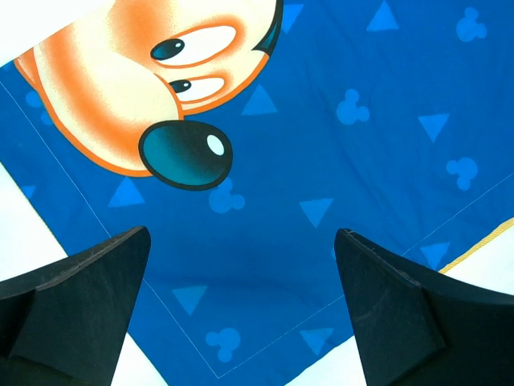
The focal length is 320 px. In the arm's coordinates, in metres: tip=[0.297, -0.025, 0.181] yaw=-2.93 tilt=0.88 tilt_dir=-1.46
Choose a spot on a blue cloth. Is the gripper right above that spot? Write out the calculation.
Blue cloth: at (372, 129)
Going straight down, the gripper lands at: (228, 214)
Offset right in the image ≈ 0.145 m
Offset up in the image ≈ 0.086 m
Image right, in the arm's axes = (cos(yaw), sin(yaw)) = (cos(-2.93), sin(-2.93)) = (-0.978, -0.210)
Image up, in the arm's axes = (-sin(yaw), cos(yaw)) = (0.210, -0.978)
Move = offset right · image right + offset up · image up = 0.145 · (-0.978, -0.210) + 0.086 · (0.210, -0.978) = (-0.124, -0.115) m
Goal = tip + move = (0.297, -0.025) + (-0.124, -0.115) = (0.173, -0.140) m
Length of the move = √((-0.124)² + (-0.115)²) = 0.169 m
Lined up (within 0.02 m)? 0.169 ≥ 0.02, so no
